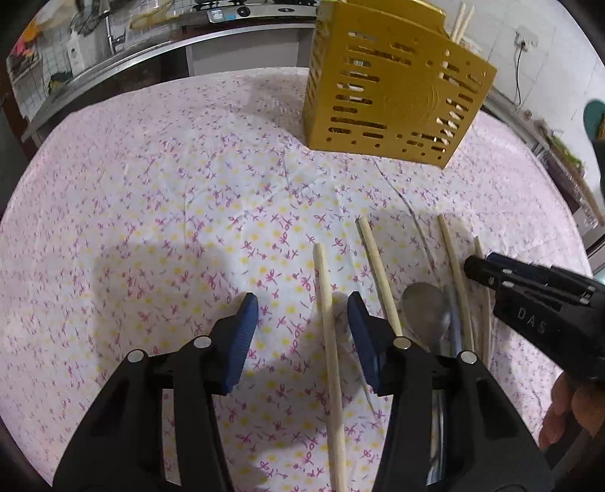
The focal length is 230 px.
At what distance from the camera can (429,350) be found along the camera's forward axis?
115 mm

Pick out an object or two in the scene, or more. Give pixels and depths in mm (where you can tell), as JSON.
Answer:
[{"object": "kitchen counter", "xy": [151, 49]}, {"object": "flowered tablecloth", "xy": [151, 189], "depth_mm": 150}, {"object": "metal spoon", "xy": [425, 314], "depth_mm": 127}]

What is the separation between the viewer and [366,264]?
0.143 m

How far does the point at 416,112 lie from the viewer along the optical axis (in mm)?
158

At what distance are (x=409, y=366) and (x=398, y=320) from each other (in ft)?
0.214

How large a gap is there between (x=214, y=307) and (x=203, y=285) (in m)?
0.014

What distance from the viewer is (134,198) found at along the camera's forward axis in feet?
0.470

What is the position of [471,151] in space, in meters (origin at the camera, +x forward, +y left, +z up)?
(0.246, -0.237, 0.125)

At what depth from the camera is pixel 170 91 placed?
0.236 meters

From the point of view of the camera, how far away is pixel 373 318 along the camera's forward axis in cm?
9.4

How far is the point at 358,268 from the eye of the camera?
140 mm

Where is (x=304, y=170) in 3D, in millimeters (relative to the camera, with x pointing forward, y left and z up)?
(174, -2, 54)

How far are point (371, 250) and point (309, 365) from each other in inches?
3.16

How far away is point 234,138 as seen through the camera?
0.186 m

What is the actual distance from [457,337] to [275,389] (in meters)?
0.118

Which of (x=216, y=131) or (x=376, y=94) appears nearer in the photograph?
(x=376, y=94)

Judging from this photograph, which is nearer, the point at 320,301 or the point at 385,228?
the point at 320,301

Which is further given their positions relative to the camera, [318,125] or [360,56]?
[318,125]
